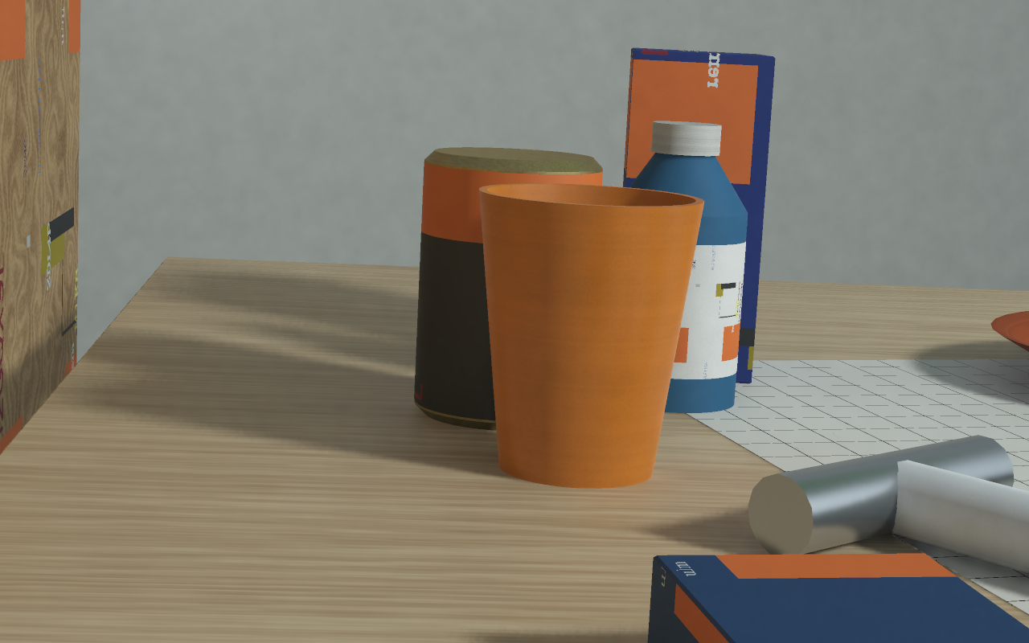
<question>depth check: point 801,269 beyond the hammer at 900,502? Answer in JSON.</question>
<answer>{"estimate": true}</answer>
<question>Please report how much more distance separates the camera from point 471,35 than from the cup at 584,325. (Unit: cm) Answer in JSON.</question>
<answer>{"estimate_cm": 323.3}</answer>
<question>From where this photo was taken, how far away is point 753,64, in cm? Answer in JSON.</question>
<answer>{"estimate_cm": 82.6}</answer>
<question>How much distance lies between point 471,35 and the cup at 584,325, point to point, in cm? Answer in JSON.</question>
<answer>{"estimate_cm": 329.3}</answer>
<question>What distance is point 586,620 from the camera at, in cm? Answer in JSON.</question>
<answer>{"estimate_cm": 49.9}</answer>
